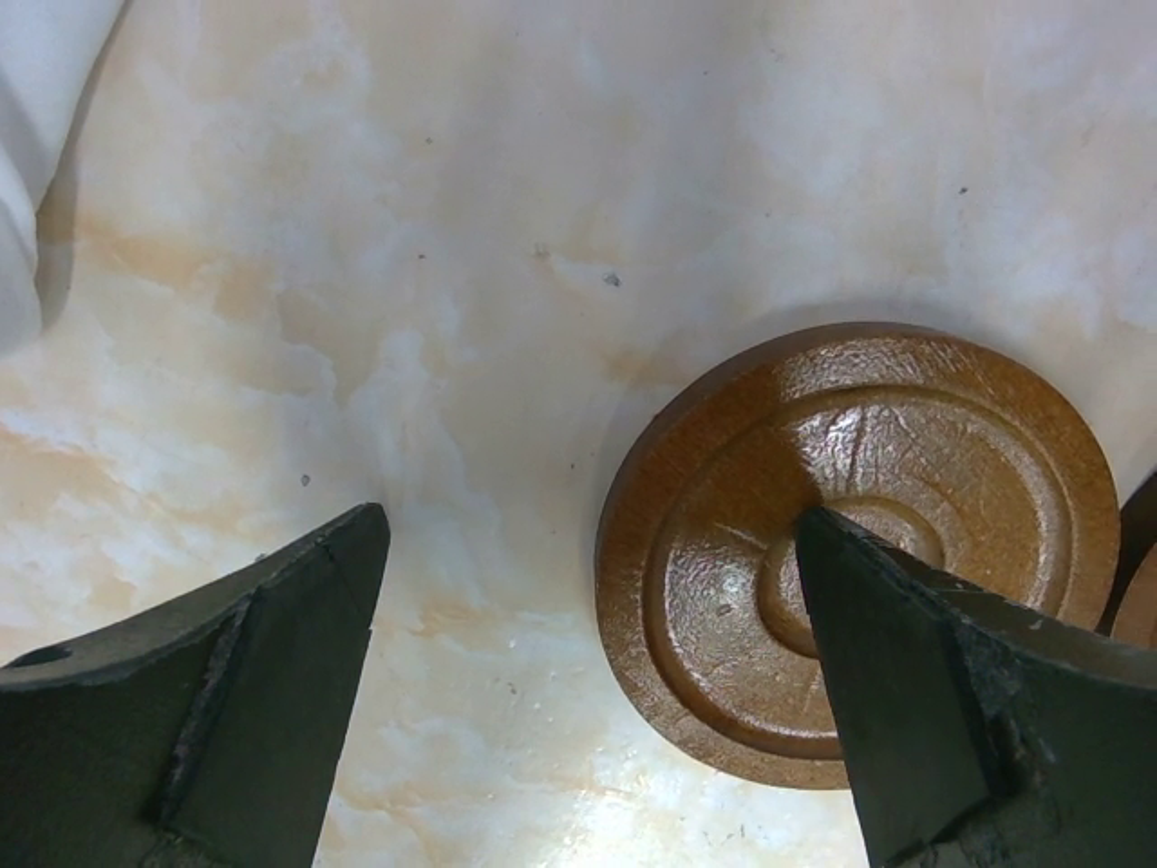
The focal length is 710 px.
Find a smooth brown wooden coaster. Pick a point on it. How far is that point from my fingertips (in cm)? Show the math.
Where the fingertips would meet: at (592, 526), depth ≈ 14.9 cm
Smooth brown wooden coaster: at (910, 429), depth ≈ 13.8 cm
Forward = object depth - fingertip depth = 13.8 - 14.9 = -1.1 cm
Right of the fingertips ≈ 6.2 cm
Down from the fingertips ≈ -2.0 cm
Straight-line distance = √(forward² + right² + down²) = √((-1.1)² + 6.2² + (-2.0)²) = 6.6 cm
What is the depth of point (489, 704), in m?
0.170
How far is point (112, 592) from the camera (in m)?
0.158
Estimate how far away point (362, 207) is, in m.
0.131
